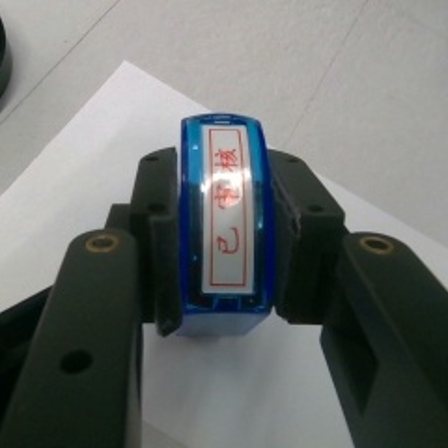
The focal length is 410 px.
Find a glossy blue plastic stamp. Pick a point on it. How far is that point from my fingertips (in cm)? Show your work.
Where the fingertips would meet: at (208, 206), depth ≈ 10.8 cm
Glossy blue plastic stamp: at (226, 243), depth ≈ 9.4 cm
Forward = object depth - fingertip depth = 9.4 - 10.8 = -1.4 cm
Right of the fingertips ≈ 0.4 cm
Down from the fingertips ≈ 0.9 cm
Distance = √(forward² + right² + down²) = √((-1.4)² + 0.4² + 0.9²) = 1.7 cm
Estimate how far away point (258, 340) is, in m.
0.13
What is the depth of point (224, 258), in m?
0.09
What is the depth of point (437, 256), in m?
0.15
